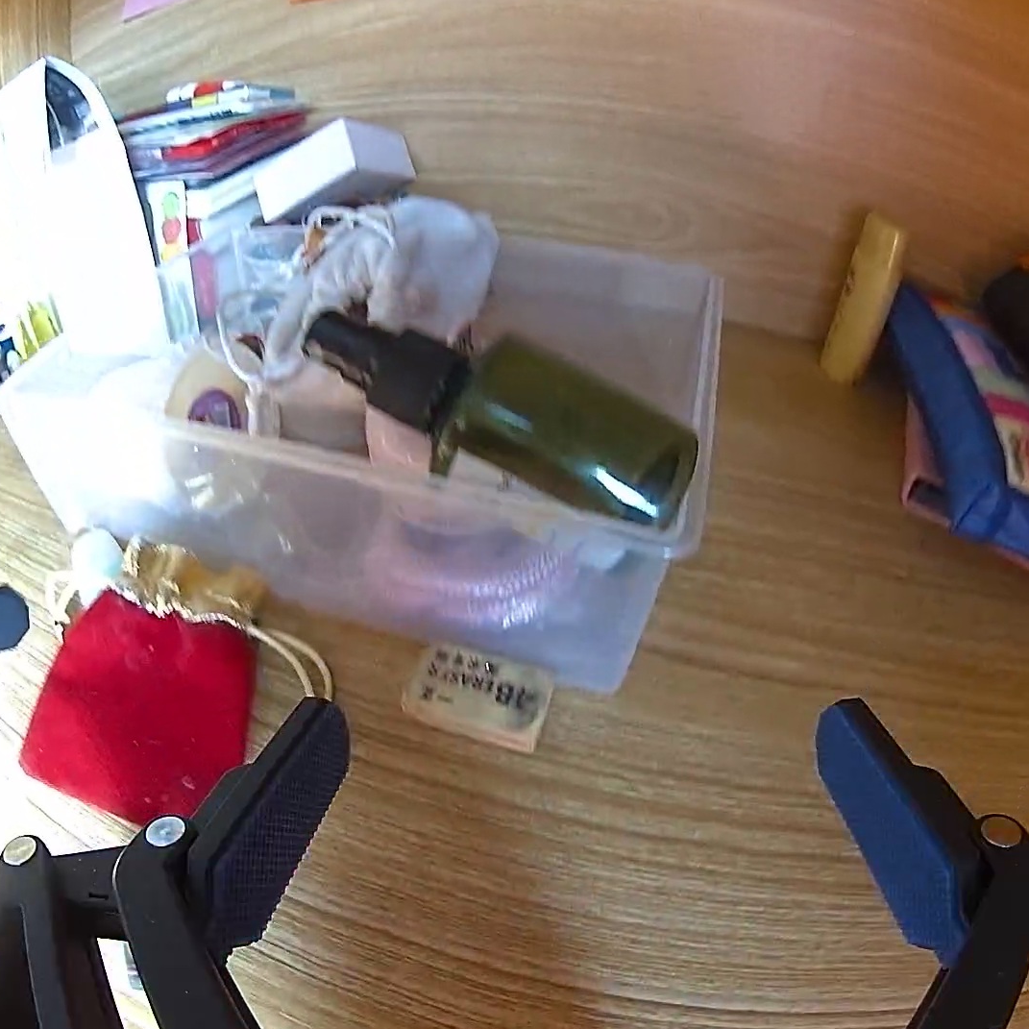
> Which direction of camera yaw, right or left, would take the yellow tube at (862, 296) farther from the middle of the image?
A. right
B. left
B
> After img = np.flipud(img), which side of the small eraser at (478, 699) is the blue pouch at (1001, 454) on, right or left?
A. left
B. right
B
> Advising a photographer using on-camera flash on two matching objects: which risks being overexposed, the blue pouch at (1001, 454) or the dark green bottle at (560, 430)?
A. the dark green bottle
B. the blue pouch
A
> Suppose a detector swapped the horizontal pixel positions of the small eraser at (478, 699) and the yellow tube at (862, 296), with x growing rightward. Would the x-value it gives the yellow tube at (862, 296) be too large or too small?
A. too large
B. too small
B
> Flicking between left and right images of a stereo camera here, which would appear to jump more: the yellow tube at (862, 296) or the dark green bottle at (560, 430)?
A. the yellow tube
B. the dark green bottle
B
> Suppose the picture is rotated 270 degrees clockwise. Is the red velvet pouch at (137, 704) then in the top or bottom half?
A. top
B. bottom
B
